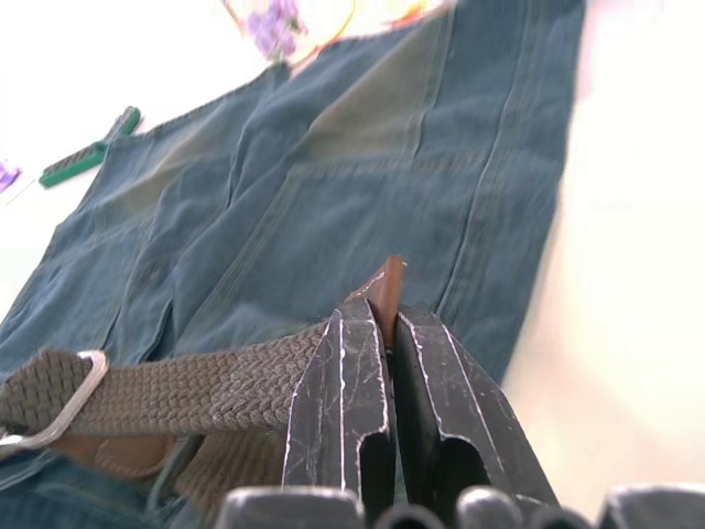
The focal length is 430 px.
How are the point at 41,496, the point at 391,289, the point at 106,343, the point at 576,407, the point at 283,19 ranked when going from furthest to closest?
the point at 283,19 → the point at 106,343 → the point at 41,496 → the point at 576,407 → the point at 391,289

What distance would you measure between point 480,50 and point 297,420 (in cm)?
31.1

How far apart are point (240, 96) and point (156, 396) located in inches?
14.73

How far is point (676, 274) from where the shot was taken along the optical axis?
162 mm

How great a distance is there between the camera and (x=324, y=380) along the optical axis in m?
0.07

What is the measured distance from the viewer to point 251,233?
0.923 feet

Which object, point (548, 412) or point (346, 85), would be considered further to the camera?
point (346, 85)

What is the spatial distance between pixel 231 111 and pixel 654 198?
0.37 meters

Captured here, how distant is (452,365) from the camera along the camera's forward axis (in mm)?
70

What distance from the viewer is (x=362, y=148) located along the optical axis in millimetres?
292

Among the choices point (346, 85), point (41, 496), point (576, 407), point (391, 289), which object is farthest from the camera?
point (346, 85)

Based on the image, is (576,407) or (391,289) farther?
(576,407)

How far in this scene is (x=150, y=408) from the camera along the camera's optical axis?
0.15 meters

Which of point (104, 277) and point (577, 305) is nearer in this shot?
point (577, 305)

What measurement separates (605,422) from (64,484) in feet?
0.78

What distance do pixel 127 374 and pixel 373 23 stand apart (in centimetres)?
40.5

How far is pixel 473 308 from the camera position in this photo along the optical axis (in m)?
0.18

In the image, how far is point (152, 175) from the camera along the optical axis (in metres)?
0.40

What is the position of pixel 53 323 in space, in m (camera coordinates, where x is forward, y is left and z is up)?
(0.320, 0.222, -0.045)

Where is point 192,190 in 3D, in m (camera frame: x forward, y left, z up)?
(0.348, 0.128, 0.058)

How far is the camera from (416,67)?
0.32 meters

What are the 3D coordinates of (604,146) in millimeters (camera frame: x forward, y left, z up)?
(219, -128, 59)

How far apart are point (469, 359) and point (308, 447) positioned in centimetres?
3.1
